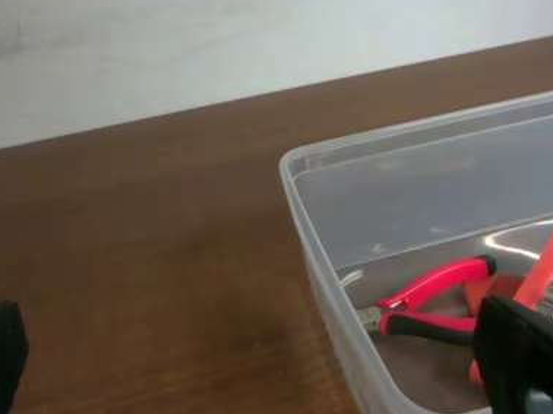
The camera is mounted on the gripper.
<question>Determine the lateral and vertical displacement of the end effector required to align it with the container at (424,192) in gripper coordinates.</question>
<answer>right: 5 in; down: 4 in</answer>
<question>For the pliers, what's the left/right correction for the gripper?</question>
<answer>right: 3 in</answer>
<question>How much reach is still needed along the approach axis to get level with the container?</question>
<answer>8 in</answer>
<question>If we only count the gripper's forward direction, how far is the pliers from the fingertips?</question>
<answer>5 in</answer>
